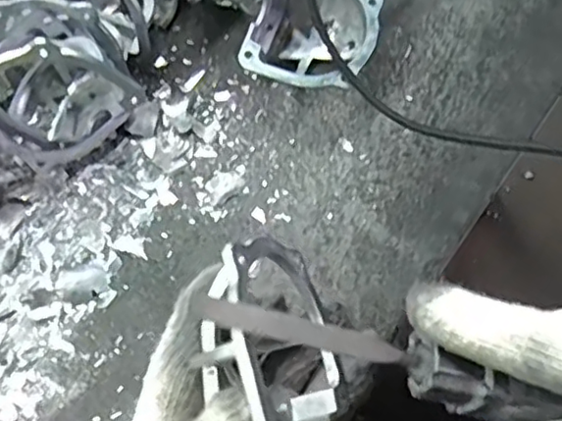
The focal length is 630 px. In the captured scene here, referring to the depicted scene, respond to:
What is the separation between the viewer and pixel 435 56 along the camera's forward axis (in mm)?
435

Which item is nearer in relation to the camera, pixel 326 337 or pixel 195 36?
pixel 326 337

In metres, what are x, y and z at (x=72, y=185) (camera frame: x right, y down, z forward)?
(-0.136, -0.016, 0.414)

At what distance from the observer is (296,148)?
16.24 inches

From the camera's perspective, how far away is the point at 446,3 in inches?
17.88

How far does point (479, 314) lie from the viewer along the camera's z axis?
233mm

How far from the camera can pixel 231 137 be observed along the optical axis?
1.378 ft

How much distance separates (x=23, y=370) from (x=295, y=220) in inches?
7.07

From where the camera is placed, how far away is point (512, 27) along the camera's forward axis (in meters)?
0.437

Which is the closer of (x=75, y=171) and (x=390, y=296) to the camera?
(x=390, y=296)

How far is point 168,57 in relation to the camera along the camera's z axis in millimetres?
453

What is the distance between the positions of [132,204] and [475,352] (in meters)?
0.249

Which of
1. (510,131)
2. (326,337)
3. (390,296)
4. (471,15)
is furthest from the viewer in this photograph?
(471,15)

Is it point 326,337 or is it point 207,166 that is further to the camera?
point 207,166

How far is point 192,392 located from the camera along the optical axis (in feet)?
0.863

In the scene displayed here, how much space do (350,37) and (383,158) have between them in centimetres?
8.7

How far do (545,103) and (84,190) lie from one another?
30.7 cm

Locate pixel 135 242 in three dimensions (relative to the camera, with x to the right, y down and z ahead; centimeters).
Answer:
(-9.0, 2.0, 39.4)

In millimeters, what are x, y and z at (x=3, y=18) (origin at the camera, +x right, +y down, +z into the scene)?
(-171, -118, 391)

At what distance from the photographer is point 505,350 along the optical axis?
223 millimetres

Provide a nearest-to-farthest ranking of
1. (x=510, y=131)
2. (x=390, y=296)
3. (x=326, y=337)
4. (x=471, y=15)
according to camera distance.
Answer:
(x=326, y=337)
(x=390, y=296)
(x=510, y=131)
(x=471, y=15)

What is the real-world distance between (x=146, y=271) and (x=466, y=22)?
279 mm
